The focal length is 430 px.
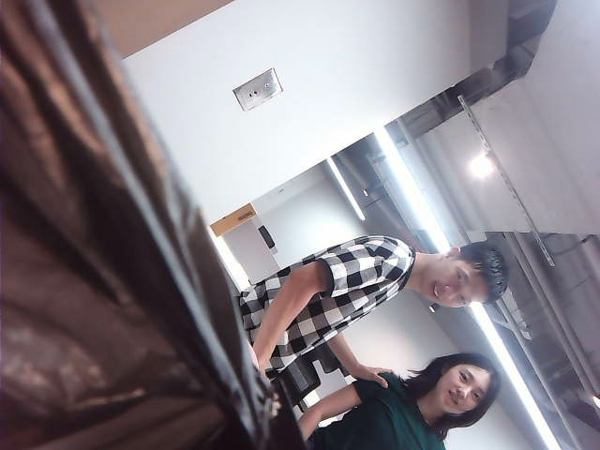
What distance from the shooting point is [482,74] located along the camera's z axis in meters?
3.048

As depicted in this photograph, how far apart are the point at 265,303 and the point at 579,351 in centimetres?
425.6

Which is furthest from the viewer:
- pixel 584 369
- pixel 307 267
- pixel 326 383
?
pixel 584 369

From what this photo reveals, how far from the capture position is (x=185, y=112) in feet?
6.122

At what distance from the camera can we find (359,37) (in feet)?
6.594

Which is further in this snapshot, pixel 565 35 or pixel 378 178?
pixel 378 178

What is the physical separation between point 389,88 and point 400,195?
10.300 feet

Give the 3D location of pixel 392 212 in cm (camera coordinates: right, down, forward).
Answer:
(122.0, -15.9, 598.5)

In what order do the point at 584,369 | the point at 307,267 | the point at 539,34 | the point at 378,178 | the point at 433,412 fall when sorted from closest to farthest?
the point at 307,267 < the point at 433,412 < the point at 539,34 < the point at 584,369 < the point at 378,178

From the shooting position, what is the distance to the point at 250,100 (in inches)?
77.26

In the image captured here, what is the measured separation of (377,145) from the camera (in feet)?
16.438

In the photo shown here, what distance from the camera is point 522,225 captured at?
3270 mm

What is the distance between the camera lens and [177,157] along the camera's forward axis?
1.968 metres

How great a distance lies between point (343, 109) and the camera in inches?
86.48

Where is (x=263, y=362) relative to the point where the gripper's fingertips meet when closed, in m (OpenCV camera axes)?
(-0.106, 0.346, 1.083)

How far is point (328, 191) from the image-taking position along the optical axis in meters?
6.467

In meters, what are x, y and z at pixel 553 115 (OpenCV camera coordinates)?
(1.382, -0.601, 2.388)

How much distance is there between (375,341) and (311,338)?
13.931 feet

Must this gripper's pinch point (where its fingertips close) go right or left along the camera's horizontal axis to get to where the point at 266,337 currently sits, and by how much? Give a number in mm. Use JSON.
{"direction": "left", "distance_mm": 98}

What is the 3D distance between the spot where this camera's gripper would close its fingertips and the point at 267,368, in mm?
1262

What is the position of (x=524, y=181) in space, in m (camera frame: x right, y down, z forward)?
(1.532, -0.295, 2.997)

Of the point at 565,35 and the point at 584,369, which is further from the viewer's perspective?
the point at 584,369

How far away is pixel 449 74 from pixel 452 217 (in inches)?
78.88

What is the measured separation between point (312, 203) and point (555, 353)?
353.4cm

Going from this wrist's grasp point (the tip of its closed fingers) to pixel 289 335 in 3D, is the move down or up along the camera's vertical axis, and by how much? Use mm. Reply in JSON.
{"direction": "down", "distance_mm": 298}

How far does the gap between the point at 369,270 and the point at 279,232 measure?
15.719 ft

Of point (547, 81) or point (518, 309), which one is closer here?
point (547, 81)
